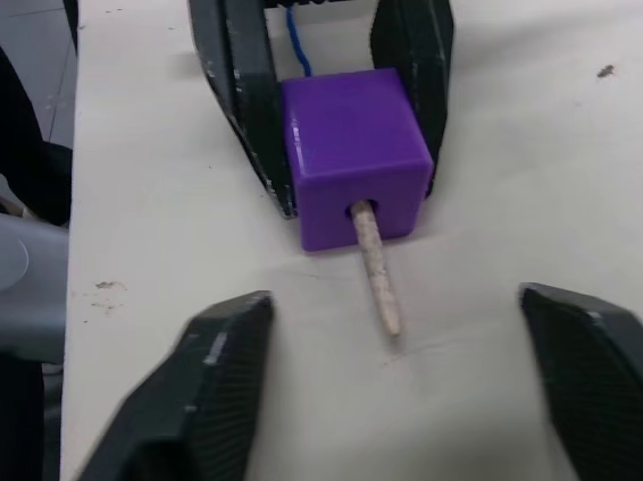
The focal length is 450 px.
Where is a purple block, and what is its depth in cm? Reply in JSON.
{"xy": [356, 144], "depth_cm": 9.4}
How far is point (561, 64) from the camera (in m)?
0.141
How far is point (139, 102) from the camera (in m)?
0.138
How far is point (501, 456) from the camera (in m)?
0.084
